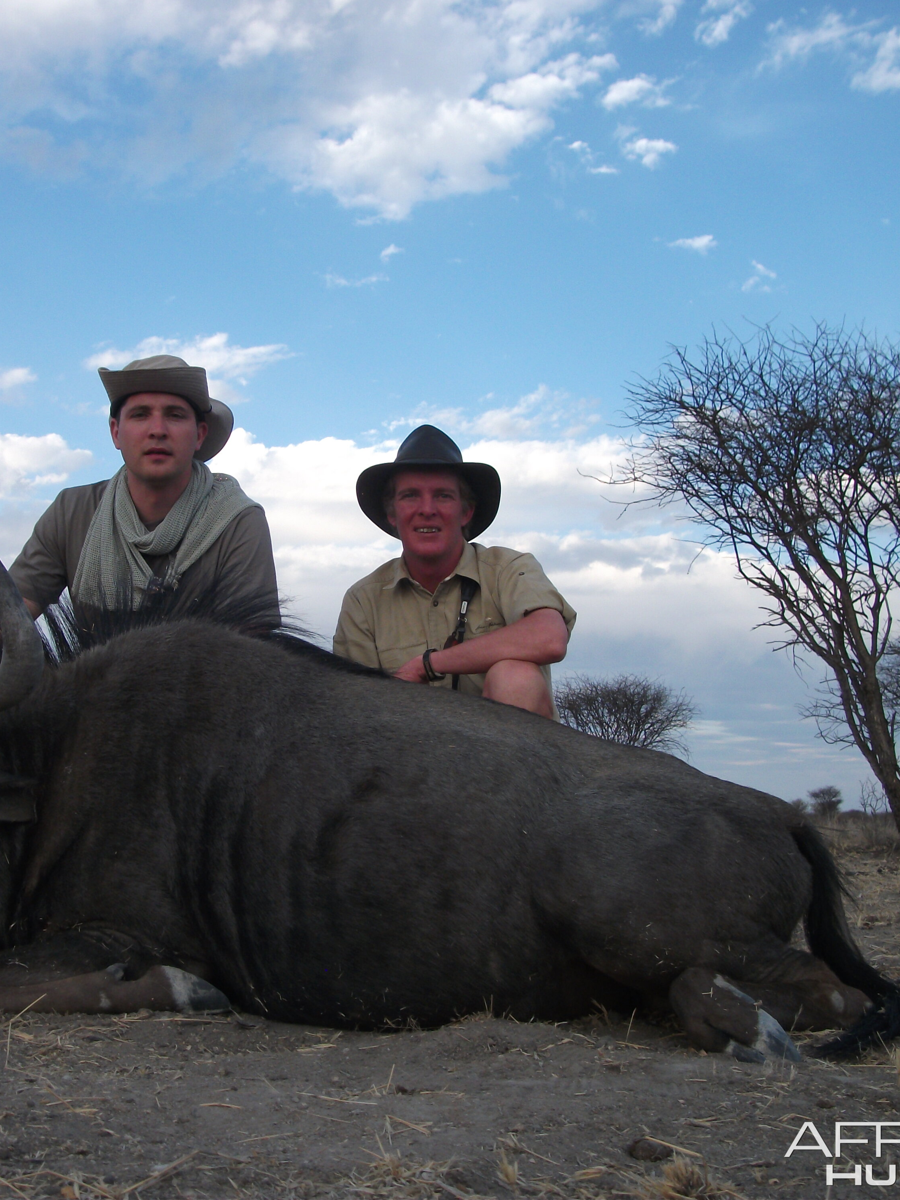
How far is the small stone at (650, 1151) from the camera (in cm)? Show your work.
Endpoints: (628, 1143), (671, 1157)
Physical size ≈ 8.9 cm
Size in pixels = √((671 − 628)² + (1157 − 1143)²) = 45 px
Focal length ≈ 1120 px
Distance = focal length × physical size ÷ size in pixels = 1120 × 8.9 ÷ 45 = 221.5 cm
